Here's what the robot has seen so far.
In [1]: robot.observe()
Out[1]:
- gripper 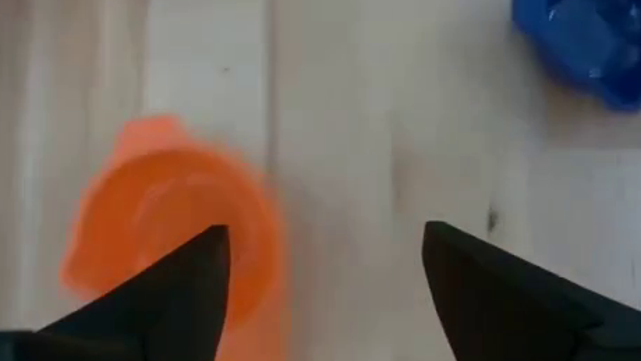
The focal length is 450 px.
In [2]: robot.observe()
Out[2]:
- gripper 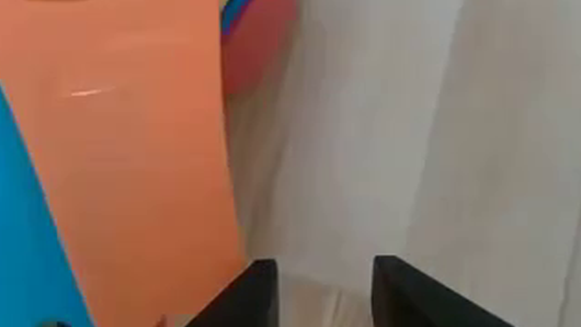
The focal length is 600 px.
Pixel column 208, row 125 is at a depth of 10 centimetres.
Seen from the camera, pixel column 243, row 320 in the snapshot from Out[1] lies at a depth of 15 centimetres.
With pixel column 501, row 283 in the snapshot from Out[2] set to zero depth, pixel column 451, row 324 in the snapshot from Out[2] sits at -8 centimetres.
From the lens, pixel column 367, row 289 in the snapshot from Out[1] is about 15 centimetres away.
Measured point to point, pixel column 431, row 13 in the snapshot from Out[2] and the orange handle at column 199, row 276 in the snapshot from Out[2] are 11 centimetres apart.
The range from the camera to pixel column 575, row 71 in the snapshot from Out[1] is 15 centimetres.
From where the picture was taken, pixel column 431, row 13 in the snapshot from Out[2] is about 17 centimetres away.
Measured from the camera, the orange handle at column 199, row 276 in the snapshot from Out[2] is 10 centimetres away.
